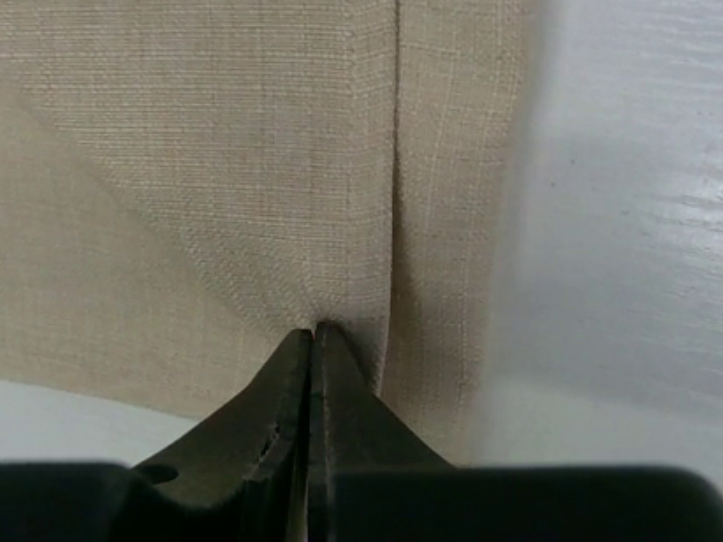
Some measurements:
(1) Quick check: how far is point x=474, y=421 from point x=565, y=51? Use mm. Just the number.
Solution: 88
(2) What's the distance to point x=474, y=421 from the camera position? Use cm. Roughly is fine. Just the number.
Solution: 17
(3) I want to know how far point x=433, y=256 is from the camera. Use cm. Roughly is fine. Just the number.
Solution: 15
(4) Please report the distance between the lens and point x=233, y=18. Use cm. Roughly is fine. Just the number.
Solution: 14
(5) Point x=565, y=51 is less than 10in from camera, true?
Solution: yep
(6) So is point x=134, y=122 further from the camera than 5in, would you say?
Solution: yep
